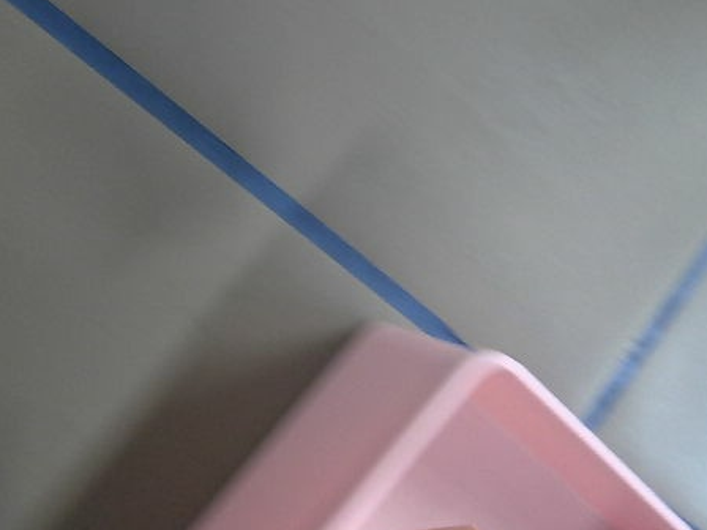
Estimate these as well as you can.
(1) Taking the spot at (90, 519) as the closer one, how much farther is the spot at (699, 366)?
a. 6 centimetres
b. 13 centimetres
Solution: b
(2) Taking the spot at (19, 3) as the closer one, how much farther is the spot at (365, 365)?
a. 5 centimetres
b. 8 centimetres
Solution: a
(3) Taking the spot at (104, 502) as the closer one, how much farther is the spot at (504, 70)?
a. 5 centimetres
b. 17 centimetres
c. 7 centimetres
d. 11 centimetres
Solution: a
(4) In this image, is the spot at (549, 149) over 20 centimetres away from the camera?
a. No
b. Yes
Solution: b
